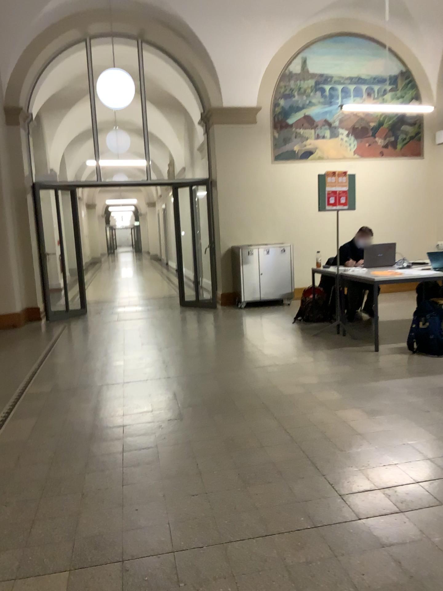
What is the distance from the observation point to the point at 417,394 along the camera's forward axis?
11.5ft

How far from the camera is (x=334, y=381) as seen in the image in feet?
12.9

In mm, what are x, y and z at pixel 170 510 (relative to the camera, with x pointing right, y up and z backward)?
(-226, -1003, -2234)

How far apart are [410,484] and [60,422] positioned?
2245 mm

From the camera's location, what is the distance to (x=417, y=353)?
4531mm

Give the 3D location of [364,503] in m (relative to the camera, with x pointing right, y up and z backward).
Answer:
(0.64, -0.95, -2.19)

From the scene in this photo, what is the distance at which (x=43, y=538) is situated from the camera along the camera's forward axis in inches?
82.1

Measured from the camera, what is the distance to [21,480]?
8.50 ft

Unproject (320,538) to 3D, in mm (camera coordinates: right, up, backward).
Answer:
(402, -998, -1974)

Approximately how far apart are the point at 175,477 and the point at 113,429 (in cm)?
82

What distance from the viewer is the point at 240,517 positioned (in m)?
2.15

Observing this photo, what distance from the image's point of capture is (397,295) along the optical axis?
4.78 metres

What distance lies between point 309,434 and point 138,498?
1118 millimetres

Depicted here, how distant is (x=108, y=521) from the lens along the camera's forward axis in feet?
7.13

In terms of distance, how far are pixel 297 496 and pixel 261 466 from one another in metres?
0.34

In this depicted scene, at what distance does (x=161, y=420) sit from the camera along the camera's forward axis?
3.31m

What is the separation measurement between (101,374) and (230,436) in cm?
185
